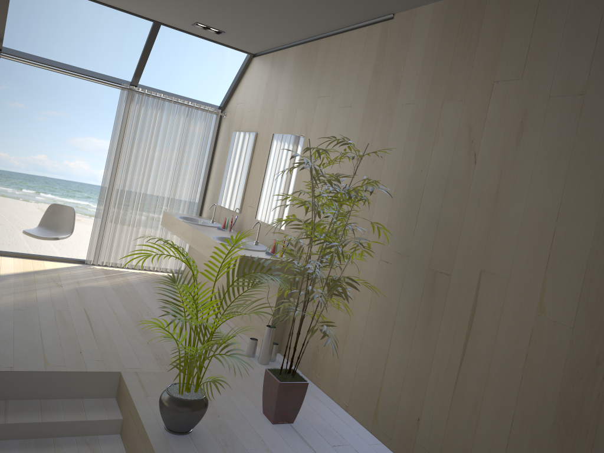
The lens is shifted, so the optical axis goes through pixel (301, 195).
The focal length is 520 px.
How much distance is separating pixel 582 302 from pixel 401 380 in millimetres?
1214

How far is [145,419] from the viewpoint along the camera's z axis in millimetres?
2809

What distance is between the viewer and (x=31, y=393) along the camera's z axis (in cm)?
309

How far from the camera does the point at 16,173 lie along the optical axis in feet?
47.9

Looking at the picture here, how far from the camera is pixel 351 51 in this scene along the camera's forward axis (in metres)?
4.19

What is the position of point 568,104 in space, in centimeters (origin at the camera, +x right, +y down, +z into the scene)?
(125, -42, 245)

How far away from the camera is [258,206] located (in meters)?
5.20

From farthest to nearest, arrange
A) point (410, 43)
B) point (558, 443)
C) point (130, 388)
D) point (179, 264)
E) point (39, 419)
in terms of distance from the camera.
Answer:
point (179, 264), point (410, 43), point (130, 388), point (39, 419), point (558, 443)

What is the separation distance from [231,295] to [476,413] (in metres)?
2.90

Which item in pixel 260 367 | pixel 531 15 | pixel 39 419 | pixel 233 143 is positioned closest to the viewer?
pixel 531 15

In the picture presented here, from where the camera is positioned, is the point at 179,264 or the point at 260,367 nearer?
the point at 260,367

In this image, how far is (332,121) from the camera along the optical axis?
425 centimetres

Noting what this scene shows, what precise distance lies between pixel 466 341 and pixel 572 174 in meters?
1.00

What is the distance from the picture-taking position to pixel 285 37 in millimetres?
4994

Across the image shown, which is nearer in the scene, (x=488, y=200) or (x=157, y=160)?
(x=488, y=200)

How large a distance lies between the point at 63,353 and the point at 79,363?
0.18 meters

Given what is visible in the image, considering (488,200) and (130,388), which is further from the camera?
(130,388)

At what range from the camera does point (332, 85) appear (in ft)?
14.3

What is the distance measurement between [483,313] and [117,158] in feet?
15.0

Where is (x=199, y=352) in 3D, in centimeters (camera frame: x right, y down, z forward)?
(-50, 77, 256)

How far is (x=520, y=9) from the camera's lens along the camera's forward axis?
280 cm

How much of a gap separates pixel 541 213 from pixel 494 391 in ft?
2.92

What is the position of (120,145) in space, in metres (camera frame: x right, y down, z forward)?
(-2.06, -0.56, 5.92)
